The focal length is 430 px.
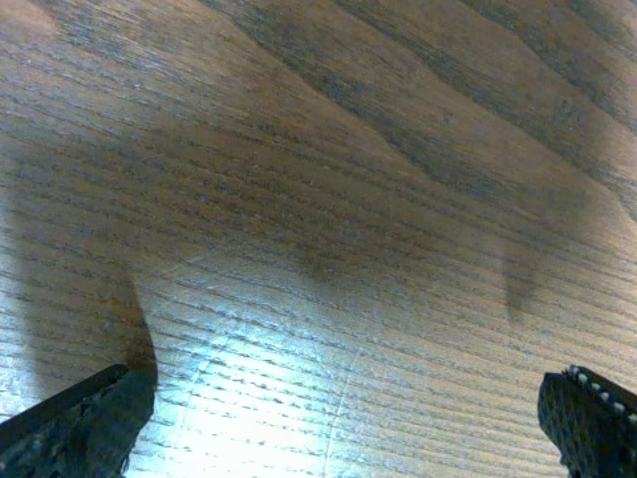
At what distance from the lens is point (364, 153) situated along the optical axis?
9.5 centimetres

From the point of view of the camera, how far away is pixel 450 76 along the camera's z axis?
94mm

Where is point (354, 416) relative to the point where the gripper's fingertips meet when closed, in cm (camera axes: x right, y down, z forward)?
(0.4, 1.3, 1.7)

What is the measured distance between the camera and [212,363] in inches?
4.03

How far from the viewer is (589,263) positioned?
0.365 ft

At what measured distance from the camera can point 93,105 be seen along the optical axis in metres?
0.086

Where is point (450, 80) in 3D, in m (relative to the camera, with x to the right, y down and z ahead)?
(0.029, -0.035, 0.094)

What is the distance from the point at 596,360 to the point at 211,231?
11.4 cm

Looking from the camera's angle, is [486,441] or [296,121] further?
[486,441]

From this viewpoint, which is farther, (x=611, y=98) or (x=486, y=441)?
(x=486, y=441)

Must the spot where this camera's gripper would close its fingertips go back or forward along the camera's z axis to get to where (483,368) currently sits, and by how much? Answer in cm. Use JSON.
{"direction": "forward", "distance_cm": 2.0}

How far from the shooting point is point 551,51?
0.096m

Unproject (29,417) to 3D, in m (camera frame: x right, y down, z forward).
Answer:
(-0.046, 0.028, 0.071)

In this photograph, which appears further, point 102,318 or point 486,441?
point 486,441

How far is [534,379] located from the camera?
0.118 metres

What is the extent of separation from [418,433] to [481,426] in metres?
0.019

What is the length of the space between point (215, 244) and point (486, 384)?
3.21 inches

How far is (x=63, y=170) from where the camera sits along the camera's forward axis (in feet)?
0.288

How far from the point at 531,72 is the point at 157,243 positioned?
0.303 ft

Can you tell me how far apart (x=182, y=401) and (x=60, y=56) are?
0.077m

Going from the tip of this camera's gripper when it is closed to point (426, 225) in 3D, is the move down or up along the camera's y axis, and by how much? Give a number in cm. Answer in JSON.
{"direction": "up", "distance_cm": 3.7}

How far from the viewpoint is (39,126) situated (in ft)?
0.280

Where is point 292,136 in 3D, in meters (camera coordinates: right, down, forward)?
(-0.005, -0.022, 0.092)

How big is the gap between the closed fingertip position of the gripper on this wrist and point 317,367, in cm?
1.3

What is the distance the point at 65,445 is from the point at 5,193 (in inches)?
1.92
